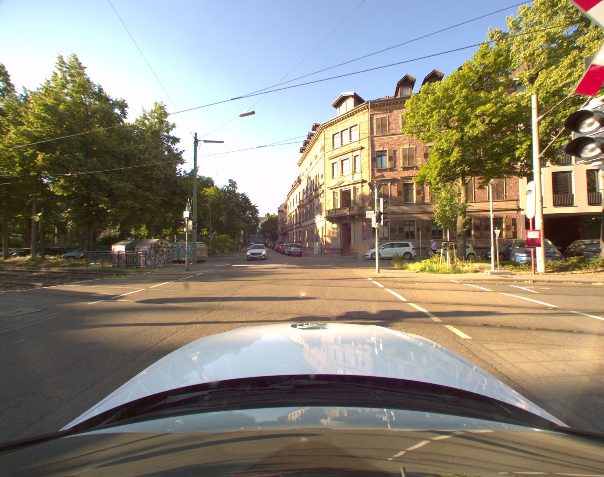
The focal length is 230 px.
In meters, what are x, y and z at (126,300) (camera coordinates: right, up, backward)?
(-4.93, -1.71, -6.20)

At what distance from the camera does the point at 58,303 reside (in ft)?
18.9

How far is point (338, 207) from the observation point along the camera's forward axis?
27.8 meters

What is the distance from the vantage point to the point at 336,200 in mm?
28872

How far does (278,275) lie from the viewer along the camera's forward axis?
10.6 metres

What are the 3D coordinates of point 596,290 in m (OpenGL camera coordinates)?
(8.50, -1.54, -6.62)

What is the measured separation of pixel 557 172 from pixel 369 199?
17.2 meters

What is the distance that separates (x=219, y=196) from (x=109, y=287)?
35.9 metres

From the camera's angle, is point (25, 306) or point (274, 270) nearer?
point (25, 306)

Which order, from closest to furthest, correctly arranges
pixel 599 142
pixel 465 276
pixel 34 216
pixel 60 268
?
pixel 599 142 < pixel 465 276 < pixel 60 268 < pixel 34 216

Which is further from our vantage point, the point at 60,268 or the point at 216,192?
the point at 216,192

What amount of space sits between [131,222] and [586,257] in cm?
3265

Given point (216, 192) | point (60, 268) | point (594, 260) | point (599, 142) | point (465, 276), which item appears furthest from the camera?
point (216, 192)

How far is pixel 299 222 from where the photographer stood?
43.9 metres

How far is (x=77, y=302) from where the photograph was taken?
5.94 meters

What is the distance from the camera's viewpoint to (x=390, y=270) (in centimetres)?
1274

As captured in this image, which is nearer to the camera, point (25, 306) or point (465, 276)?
point (25, 306)

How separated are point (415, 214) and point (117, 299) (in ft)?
80.6

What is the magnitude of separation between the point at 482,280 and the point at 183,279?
39.4 feet

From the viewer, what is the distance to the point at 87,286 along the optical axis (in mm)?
8521

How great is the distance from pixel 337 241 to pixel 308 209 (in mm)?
12007

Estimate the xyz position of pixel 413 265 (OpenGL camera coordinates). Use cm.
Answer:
(599, -158, -1265)

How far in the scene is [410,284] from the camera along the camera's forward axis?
7.87 m
